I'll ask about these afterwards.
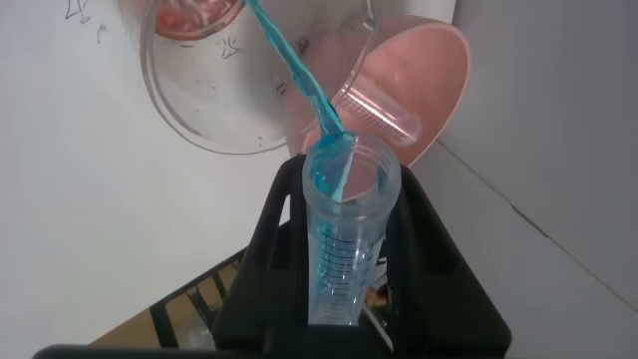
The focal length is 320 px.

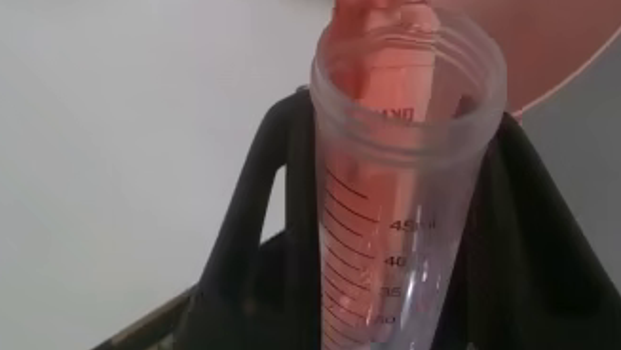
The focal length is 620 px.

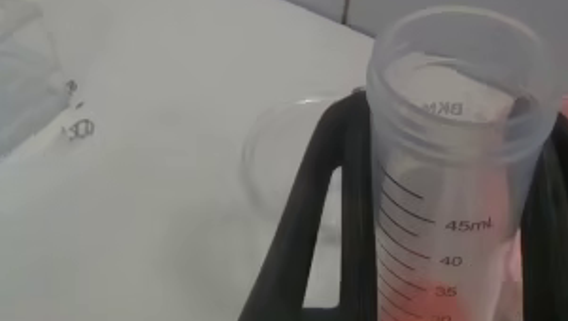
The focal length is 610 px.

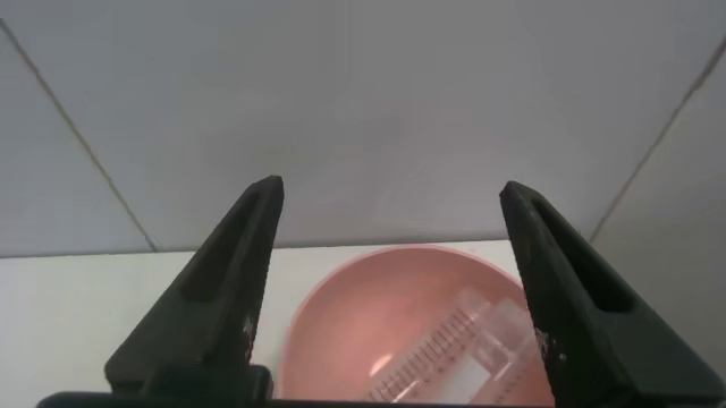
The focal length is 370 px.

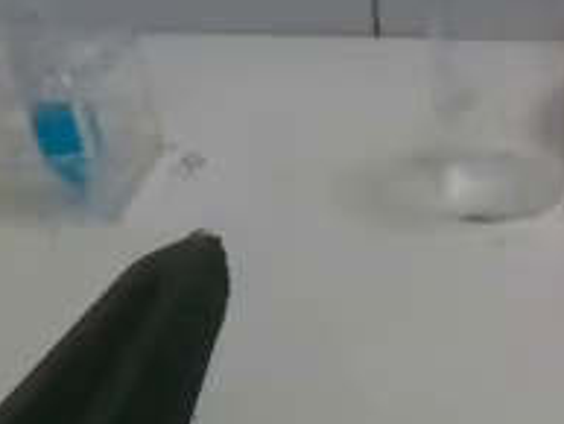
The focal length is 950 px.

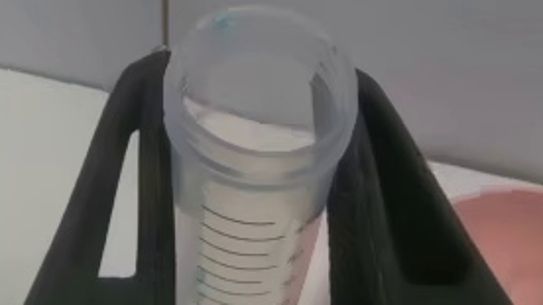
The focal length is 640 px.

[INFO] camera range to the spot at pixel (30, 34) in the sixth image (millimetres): 401
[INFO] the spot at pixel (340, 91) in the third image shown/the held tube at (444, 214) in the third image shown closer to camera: held tube at (444, 214) in the third image shown
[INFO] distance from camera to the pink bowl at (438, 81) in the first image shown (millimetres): 260
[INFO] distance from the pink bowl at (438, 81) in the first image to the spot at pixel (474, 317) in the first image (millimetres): 232
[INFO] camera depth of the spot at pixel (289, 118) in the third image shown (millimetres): 417
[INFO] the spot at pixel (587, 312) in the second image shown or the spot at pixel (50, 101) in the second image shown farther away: spot at pixel (50, 101) in the second image shown
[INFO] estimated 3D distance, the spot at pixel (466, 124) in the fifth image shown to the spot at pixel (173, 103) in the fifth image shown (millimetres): 217
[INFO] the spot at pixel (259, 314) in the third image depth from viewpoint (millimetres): 82
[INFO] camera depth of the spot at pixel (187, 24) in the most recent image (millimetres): 369
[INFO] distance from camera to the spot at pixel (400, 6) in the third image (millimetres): 446
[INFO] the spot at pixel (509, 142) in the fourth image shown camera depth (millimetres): 258
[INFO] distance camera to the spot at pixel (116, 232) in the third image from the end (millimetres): 309
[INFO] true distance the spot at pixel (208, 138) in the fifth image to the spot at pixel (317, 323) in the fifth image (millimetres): 198
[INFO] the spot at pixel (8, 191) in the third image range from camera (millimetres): 373
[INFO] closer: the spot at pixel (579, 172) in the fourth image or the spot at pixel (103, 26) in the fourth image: spot at pixel (103, 26) in the fourth image
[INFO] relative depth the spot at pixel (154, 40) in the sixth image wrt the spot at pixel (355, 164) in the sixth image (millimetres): 284
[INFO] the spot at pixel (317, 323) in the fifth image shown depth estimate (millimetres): 430
